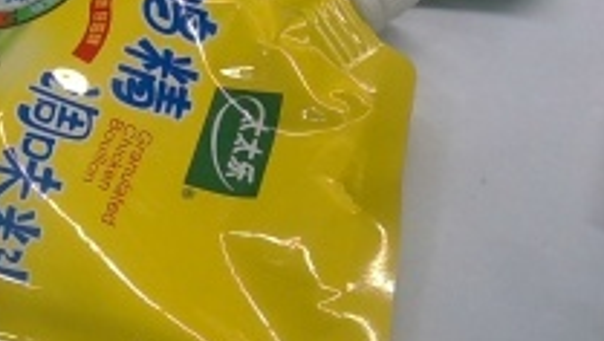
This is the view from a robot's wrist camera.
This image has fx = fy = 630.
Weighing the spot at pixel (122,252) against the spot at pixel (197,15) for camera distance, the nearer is the spot at pixel (122,252).
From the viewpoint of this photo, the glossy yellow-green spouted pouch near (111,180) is 15.0 cm away.
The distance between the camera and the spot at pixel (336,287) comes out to 13.9 cm.
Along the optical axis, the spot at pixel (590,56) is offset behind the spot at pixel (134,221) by 5.4 cm.
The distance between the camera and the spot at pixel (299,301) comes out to 13.7 cm.
